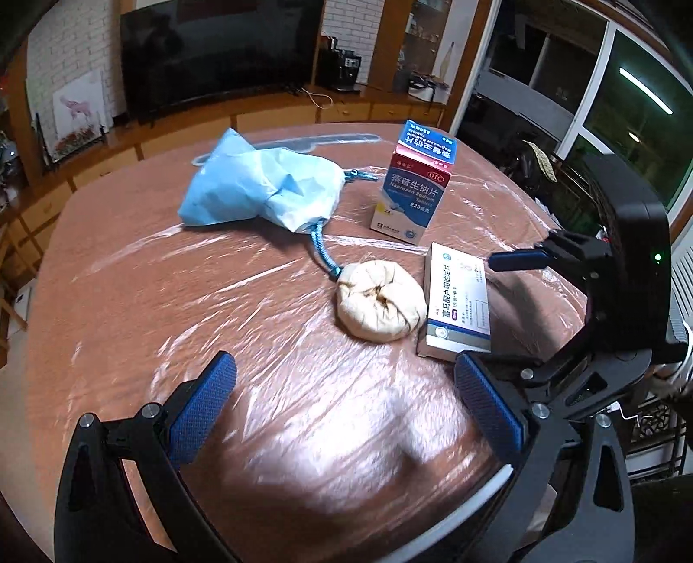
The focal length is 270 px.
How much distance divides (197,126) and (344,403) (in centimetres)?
158.2

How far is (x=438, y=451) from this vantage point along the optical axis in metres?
0.130

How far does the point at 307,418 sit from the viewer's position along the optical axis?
0.438 feet

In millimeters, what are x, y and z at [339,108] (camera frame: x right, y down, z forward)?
(-27, -1235, 1588)

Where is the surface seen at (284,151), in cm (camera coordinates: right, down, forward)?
(-4.8, -10.7, 19.4)

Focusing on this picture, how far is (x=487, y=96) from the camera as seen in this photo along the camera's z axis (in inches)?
103.45

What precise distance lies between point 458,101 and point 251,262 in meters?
2.801

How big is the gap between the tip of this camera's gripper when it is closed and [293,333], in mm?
45

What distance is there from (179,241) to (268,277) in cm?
9.0

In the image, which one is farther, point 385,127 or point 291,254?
point 385,127

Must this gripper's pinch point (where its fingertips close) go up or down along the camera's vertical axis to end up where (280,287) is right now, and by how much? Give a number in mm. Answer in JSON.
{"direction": "up", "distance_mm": 32}

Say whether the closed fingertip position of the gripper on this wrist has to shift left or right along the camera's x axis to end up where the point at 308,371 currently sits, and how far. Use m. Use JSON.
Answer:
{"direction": "left", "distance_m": 0.021}

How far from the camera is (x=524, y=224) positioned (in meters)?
0.302

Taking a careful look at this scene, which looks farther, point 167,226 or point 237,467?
point 167,226

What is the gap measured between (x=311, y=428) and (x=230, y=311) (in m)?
0.091

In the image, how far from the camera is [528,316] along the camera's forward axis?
8.03 inches

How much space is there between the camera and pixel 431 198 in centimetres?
19.0

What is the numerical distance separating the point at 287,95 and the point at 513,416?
6.431 ft

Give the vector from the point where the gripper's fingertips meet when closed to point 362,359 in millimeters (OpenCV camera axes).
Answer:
(12, 12, 30)

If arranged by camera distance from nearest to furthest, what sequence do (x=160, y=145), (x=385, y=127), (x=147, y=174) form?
(x=147, y=174)
(x=385, y=127)
(x=160, y=145)

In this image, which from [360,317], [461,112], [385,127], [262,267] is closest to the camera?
[360,317]

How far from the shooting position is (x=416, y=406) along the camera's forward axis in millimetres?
146

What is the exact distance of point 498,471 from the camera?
111 mm

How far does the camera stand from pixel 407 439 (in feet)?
0.437

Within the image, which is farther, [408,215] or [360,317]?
[408,215]

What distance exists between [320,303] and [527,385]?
13.9 centimetres

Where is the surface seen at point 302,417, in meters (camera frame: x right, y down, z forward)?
(-0.023, 0.074, 0.133)
